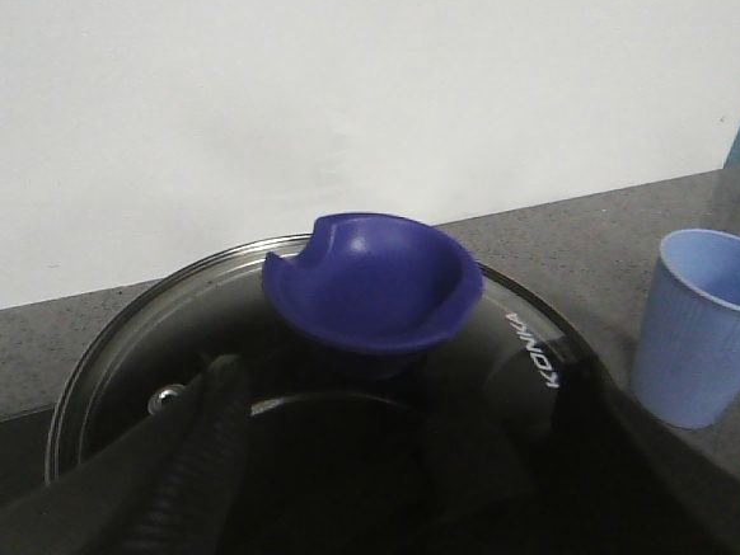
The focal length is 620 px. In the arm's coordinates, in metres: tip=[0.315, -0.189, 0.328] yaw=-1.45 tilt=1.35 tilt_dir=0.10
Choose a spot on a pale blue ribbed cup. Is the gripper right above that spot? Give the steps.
Pale blue ribbed cup: pixel (721, 348)
Spot straight below the gripper: below the image
Error right in the image ≈ 0.189 m
Error up in the image ≈ 0.172 m
Image right, in the arm's axes = (cos(yaw), sin(yaw)) = (cos(-1.45), sin(-1.45)) = (0.121, -0.993)
Image up, in the arm's axes = (-sin(yaw), cos(yaw)) = (0.993, 0.121)
Move = error right × image right + error up × image up = 0.189 × (0.121, -0.993) + 0.172 × (0.993, 0.121) = (0.194, -0.167) m
Goal = tip + move = (0.315, -0.189) + (0.194, -0.167) = (0.509, -0.356) m
Length of the move = √(0.194² + (-0.167)²) = 0.256 m
Lined up (within 0.02 m)? 0.256 ≥ 0.02, so no
